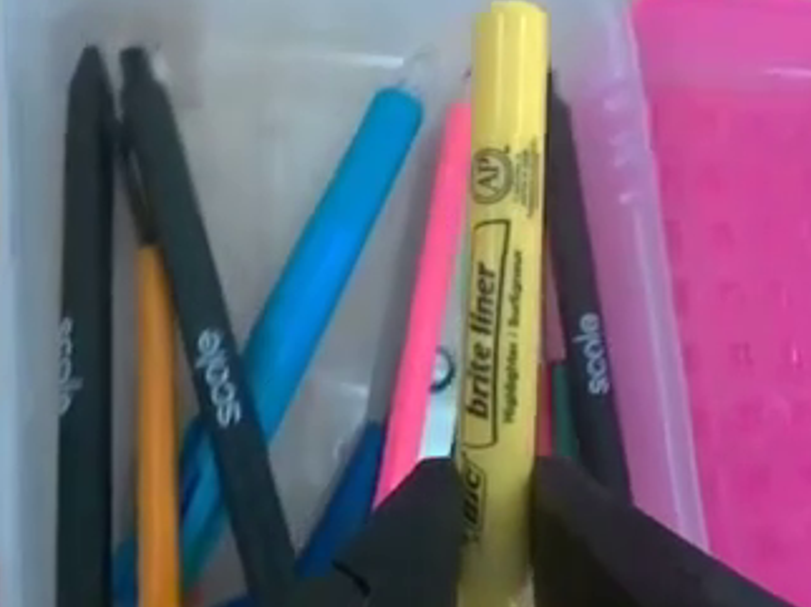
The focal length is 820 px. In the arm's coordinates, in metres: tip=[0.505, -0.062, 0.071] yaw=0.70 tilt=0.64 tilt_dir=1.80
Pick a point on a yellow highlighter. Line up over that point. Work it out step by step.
Yellow highlighter: at (492, 270)
Where the gripper would land: (492, 488)
Offset right in the image: about -0.006 m
Offset up in the image: about 0.025 m
Image right, in the arm's axes = (cos(yaw), sin(yaw)) = (cos(0.70), sin(0.70)) = (0.765, 0.644)
Image up, in the arm's axes = (-sin(yaw), cos(yaw)) = (-0.644, 0.765)
Move = offset right * image right + offset up * image up = -0.006 * (0.765, 0.644) + 0.025 * (-0.644, 0.765) = (-0.021, 0.015) m
New position = tip + move = (0.505, -0.062) + (-0.021, 0.015) = (0.484, -0.047) m
Distance to move = sqrt((-0.021)^2 + 0.015^2) = 0.026 m
Lined up before the move (within 0.02 m)? 0.026 >= 0.02, so no
